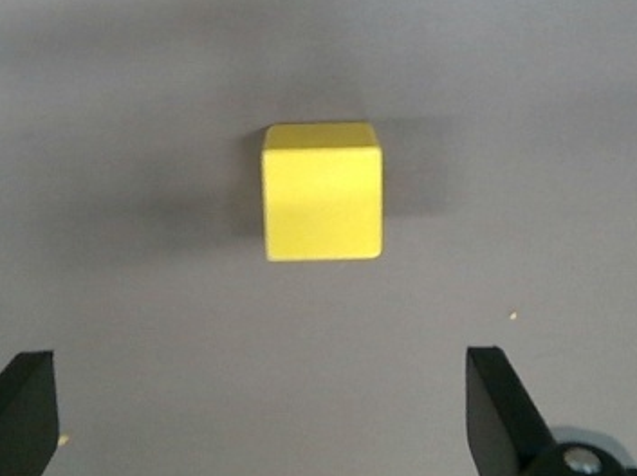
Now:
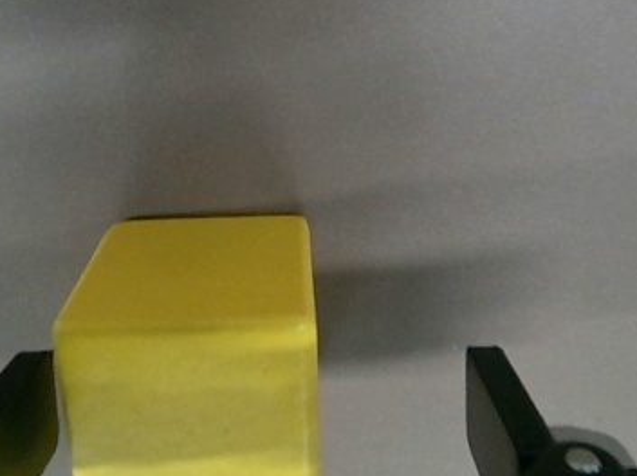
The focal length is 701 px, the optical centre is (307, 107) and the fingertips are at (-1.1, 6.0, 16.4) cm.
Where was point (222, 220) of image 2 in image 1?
[325, 126]
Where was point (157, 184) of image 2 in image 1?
[290, 109]
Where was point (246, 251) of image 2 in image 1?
[342, 134]
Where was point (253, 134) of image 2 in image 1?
[342, 82]
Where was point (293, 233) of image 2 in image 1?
[365, 127]
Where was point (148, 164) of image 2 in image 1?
[286, 98]
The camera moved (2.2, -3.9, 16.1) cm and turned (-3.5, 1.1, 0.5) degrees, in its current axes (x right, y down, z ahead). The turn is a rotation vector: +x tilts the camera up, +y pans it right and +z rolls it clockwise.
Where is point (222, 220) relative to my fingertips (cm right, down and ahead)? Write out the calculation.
Match in image 1: (325, 126)
Lens distortion: small
Without the rotation = (325, 126) rotated by (3.5, -1.1, -0.5) degrees = (312, 83)
Parallax in y = 83 - 220 = -137 px
Pixels from centre = 83 - 107 = -24 px
Depth = (focal length · move down - pixels from centre · move ahead) / parallax = (701 · (-3.9) - (-24) · 16.1) / (-137) = (-2733.9 - (-386.4)) / (-137) = -2347.5 / (-137) = 17.1 cm
Right of the camera = (x - centre x) · depth / focal length = (222 - 307) · 17.1 / 701 = -2.1 cm
Down from the camera = (y - centre y) · depth / focal length = (220 - 107) · 17.1 / 701 = 2.8 cm
Offset = (right, down, depth) - fingertips = (-2.1, 2.8, 17.1) - (-1.1, 6.0, 16.4) = (-1.0, -3.2, 0.7) cm
Between the fingers? no
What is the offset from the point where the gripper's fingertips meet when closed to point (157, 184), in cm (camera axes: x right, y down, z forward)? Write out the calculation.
Match in image 1: (290, 109)
Lens distortion: small
Without the rotation = (290, 109) rotated by (3.5, -1.1, -0.5) degrees = (276, 66)
Parallax in x = 276 - 157 = 119 px
Pixels from centre = 276 - 307 = -31 px
Depth = (focal length · move right - pixels from centre · move ahead) / parallax = (701 · 2.2 - (-31) · 16.1) / 119 = (1542.2 - (-499.1)) / 119 = 2041.3 / 119 = 17.2 cm
Right of the camera = (x - centre x) · depth / focal length = (157 - 307) · 17.2 / 701 = -3.7 cm
Down from the camera = (y - centre y) · depth / focal length = (184 - 107) · 17.2 / 701 = 1.9 cm
Offset = (right, down, depth) - fingertips = (-3.7, 1.9, 17.2) - (-1.1, 6.0, 16.4) = (-2.6, -4.1, 0.8) cm
Between the fingers? no
